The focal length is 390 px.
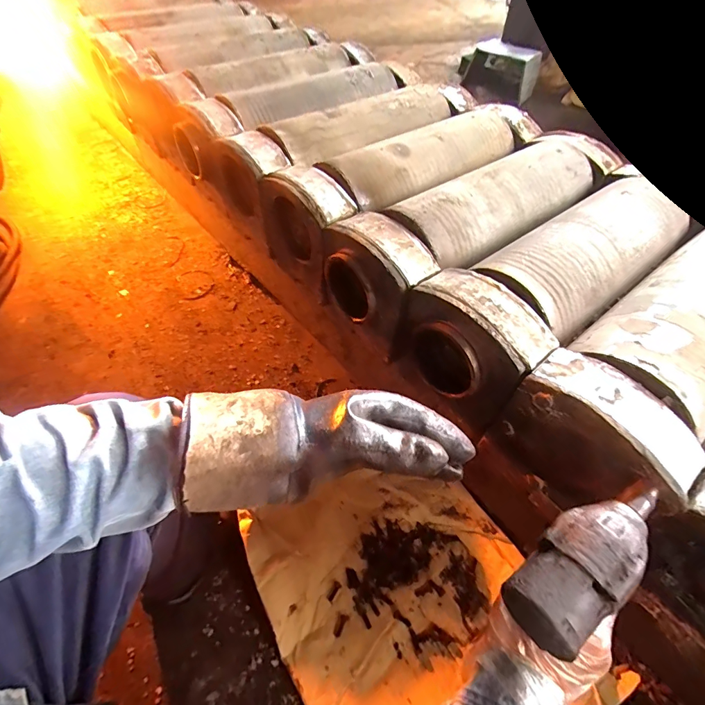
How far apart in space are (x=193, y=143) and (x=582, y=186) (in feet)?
2.29

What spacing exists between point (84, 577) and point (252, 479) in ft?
0.65

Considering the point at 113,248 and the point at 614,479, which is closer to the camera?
the point at 614,479

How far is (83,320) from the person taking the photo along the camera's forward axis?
98.3 centimetres

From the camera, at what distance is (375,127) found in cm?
74.0

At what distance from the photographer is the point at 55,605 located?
0.34m

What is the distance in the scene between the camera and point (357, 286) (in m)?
0.50

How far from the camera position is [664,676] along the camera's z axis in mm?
626

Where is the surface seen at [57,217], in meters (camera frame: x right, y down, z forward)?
(-0.848, -0.388, 1.112)

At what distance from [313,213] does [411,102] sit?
430mm

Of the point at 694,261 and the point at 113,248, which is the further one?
the point at 113,248

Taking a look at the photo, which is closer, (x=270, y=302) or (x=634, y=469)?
(x=634, y=469)

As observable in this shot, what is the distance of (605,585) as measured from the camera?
26.9cm

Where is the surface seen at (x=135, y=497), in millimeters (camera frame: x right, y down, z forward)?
(-159, 106, 284)

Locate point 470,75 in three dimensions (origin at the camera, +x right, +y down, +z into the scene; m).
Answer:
(0.714, -1.668, 2.336)

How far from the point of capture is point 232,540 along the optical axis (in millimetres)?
711

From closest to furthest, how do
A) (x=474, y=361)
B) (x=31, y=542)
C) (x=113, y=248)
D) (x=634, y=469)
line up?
(x=31, y=542) < (x=634, y=469) < (x=474, y=361) < (x=113, y=248)

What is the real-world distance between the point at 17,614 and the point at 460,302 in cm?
49.4

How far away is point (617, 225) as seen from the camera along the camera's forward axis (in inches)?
20.69

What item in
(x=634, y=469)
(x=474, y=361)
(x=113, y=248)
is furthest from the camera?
(x=113, y=248)

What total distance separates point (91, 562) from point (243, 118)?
2.365 ft

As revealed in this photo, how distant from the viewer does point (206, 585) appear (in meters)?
0.67

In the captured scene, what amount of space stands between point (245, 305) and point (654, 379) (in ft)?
2.99
